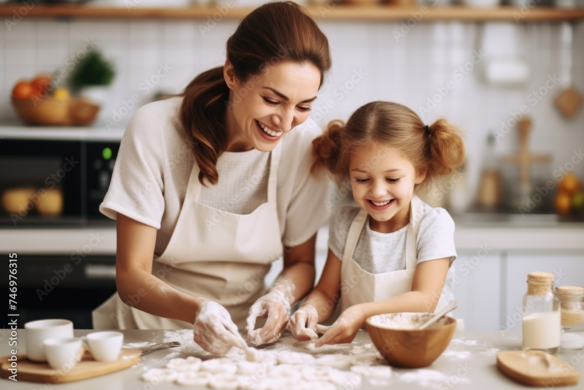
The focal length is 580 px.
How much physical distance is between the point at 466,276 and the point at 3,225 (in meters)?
2.04

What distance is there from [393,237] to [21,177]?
1.85 metres

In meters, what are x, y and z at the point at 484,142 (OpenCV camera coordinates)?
(1.04, -0.28, 3.12)

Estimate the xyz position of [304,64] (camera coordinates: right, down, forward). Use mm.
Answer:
(29, -298, 1320)

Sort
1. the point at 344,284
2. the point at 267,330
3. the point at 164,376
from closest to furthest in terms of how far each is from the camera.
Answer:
the point at 164,376
the point at 267,330
the point at 344,284

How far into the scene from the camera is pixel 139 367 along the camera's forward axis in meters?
1.08

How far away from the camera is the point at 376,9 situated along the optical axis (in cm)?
287

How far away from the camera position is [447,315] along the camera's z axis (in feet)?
3.82

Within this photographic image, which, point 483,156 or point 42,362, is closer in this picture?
point 42,362

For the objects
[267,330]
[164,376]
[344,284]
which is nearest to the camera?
[164,376]

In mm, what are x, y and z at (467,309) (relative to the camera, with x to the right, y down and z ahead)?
(763, 498, 2520)

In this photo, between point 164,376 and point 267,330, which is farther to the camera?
point 267,330

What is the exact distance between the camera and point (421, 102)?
10.2 ft

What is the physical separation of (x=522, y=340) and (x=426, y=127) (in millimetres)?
585

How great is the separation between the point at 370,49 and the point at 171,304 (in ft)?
7.15

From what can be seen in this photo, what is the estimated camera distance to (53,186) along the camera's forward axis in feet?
8.50

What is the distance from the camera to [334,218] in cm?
159

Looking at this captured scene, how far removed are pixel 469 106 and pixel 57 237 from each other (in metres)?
2.17

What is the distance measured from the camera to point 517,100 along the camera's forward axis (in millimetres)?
3105

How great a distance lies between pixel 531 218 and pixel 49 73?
99.1 inches

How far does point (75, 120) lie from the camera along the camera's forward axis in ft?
8.93

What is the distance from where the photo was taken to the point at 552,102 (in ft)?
10.2

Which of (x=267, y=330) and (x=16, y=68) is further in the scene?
(x=16, y=68)
